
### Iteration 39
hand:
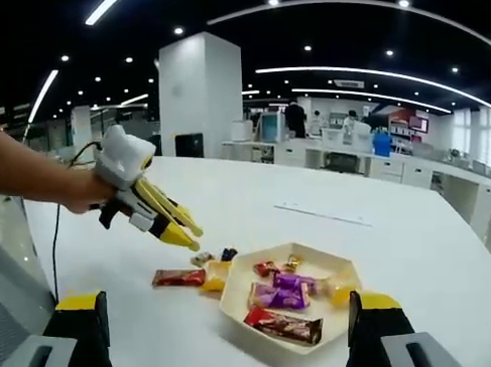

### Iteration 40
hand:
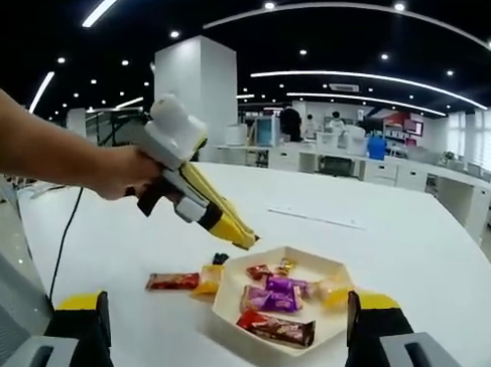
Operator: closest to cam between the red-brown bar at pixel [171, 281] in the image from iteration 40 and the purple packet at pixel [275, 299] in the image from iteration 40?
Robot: The purple packet is closest.
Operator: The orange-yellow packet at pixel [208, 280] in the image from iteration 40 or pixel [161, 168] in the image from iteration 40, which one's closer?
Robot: Pixel [161, 168] in the image from iteration 40 sits closer.
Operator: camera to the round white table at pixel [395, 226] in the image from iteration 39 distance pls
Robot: Depth: 48 cm.
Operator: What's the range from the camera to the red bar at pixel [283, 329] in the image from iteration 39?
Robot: It's 20 cm away.
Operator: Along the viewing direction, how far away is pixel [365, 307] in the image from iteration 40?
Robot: Around 8 cm.
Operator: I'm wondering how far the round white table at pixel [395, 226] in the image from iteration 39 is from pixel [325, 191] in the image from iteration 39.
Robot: Best guess: 33 cm.
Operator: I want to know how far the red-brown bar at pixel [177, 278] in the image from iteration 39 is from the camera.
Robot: It's about 30 cm away.
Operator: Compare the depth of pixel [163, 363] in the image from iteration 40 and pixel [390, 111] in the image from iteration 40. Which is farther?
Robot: That would be pixel [390, 111] in the image from iteration 40.
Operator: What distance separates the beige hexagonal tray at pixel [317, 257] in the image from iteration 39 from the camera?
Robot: Looks like 34 cm.
